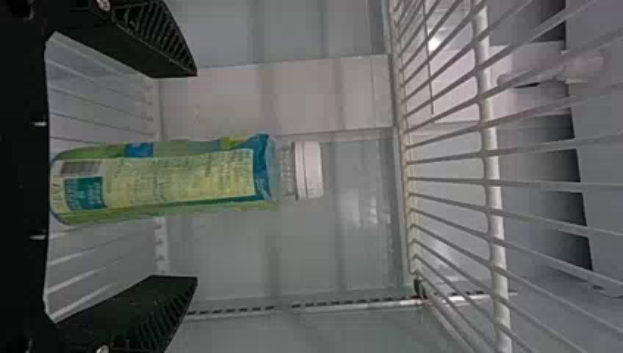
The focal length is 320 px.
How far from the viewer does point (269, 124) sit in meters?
0.363

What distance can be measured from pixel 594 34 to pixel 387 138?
22.8 cm

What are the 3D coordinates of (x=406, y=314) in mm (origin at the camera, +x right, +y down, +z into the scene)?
(88, 136, 311)

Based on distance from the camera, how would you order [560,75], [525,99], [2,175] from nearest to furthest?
1. [2,175]
2. [560,75]
3. [525,99]

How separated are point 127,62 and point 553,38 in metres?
0.430

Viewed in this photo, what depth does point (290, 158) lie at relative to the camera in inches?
8.33

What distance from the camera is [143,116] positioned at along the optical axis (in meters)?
0.354

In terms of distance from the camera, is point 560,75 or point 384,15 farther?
point 384,15

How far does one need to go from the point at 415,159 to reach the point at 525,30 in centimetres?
20.0

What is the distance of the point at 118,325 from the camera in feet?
0.365

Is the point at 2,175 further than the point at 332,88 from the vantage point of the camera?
No

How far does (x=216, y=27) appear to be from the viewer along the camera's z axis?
1.237 feet

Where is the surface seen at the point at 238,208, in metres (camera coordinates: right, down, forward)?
(-0.052, 0.022, 0.214)

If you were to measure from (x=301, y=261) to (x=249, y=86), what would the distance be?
0.703ft

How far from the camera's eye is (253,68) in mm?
361

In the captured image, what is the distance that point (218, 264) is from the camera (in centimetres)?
38.4

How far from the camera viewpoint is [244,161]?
0.663ft

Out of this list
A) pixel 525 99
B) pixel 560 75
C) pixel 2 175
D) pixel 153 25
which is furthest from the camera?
pixel 525 99

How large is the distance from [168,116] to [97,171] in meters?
0.173

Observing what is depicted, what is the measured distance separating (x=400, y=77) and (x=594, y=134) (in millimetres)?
208

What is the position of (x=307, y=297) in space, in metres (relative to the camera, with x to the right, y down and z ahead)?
(-0.010, 0.140, 0.363)

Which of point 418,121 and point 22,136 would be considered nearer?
point 22,136

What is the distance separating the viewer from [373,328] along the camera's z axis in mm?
287
